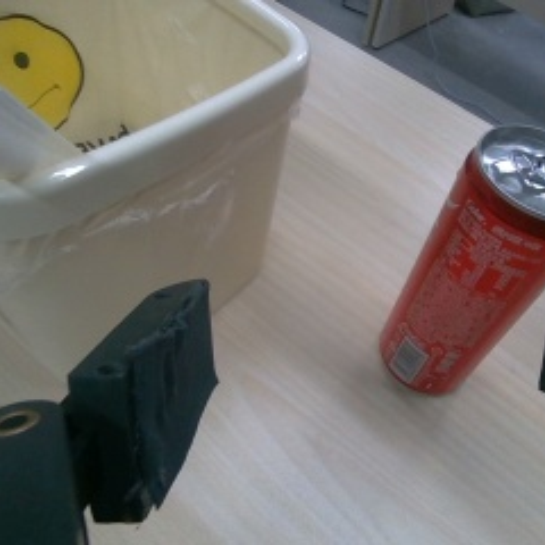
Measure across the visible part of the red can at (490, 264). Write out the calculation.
Physical span ≈ 5.3 cm
Opposite edges: (439, 219), (532, 302)
Span in the image = √((532 − 439)² + (302 − 219)²) = 125 px
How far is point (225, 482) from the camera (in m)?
0.24
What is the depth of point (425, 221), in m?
0.37
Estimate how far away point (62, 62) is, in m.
0.28
